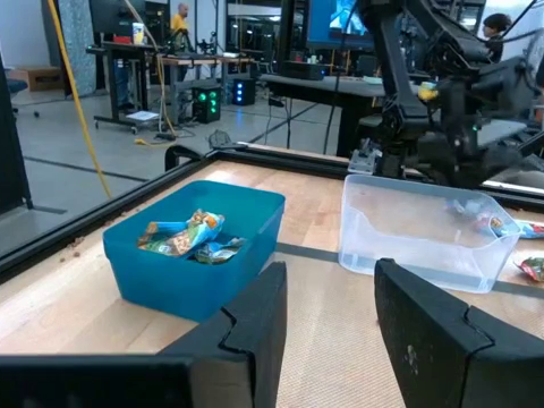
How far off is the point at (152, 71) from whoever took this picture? 3.93 meters
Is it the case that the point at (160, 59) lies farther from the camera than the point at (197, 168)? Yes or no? Yes
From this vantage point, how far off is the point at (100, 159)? 3.28 meters
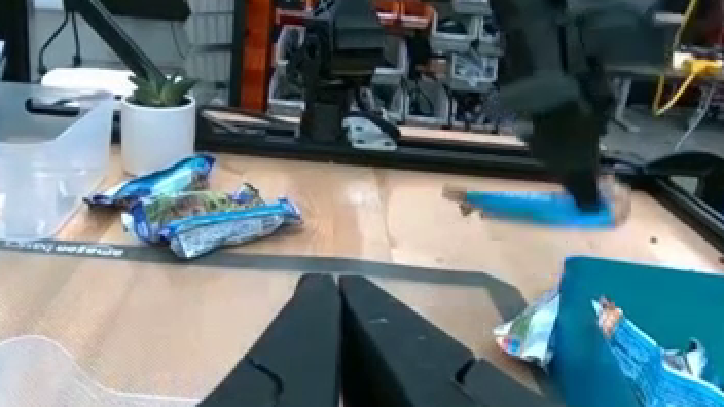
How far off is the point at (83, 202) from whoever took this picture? 0.58 meters
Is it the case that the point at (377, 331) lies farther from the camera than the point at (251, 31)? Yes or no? No
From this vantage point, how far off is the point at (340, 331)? 0.08 meters
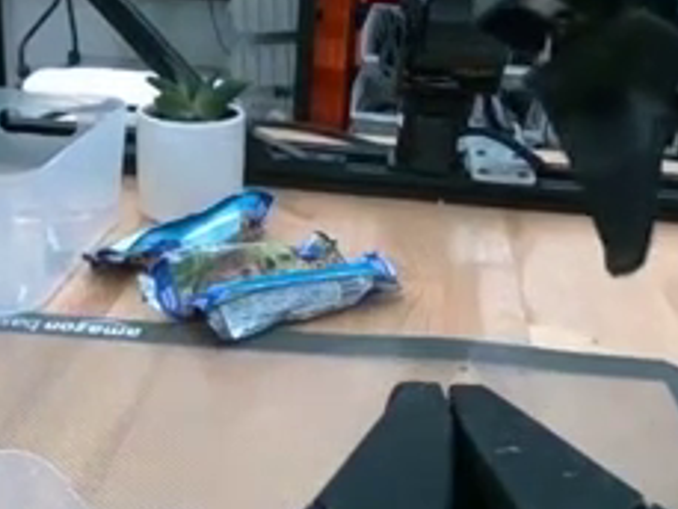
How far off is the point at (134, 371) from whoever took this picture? 0.49 meters
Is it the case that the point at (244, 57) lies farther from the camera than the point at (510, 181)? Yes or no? Yes
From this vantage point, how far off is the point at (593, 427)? 0.47 meters
